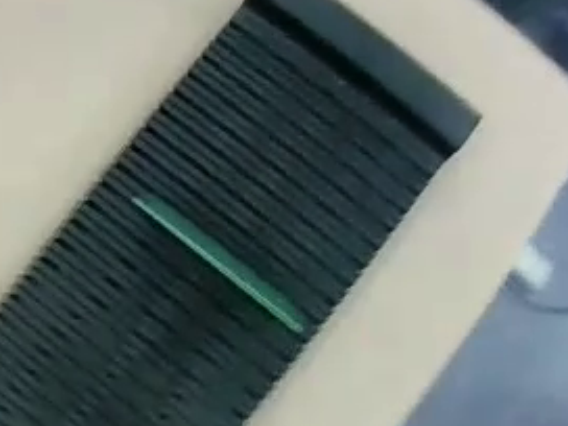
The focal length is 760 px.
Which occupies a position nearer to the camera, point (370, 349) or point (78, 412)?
point (78, 412)

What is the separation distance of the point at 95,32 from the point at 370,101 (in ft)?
0.656

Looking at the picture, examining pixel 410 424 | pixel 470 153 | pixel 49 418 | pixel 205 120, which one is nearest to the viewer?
pixel 49 418

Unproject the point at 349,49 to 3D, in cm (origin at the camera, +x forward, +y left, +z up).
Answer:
(49.4, -4.6, 11.0)

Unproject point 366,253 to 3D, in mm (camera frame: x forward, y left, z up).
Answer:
(504, -56, -27)

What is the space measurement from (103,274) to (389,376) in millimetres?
211

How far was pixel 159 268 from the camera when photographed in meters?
0.478

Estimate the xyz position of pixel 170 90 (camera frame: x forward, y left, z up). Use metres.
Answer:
(0.517, 0.078, 0.086)

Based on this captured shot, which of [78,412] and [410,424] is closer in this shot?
[78,412]

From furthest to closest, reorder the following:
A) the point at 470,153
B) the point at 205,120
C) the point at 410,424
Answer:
1. the point at 410,424
2. the point at 470,153
3. the point at 205,120

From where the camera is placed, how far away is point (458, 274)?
53.3 cm

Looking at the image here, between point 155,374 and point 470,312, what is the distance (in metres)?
0.231

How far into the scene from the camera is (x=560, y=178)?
56.0 centimetres

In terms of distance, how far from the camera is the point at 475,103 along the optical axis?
554 mm

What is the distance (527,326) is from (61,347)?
123.9 centimetres

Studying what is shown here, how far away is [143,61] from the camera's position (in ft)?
1.696

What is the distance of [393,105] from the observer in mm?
505

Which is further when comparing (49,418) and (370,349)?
(370,349)

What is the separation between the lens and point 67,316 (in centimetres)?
46.3

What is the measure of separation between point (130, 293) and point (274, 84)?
0.561 ft

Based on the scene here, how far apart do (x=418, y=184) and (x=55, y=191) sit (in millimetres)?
250

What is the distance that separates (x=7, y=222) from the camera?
0.487 meters

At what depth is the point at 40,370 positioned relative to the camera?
45.6 centimetres
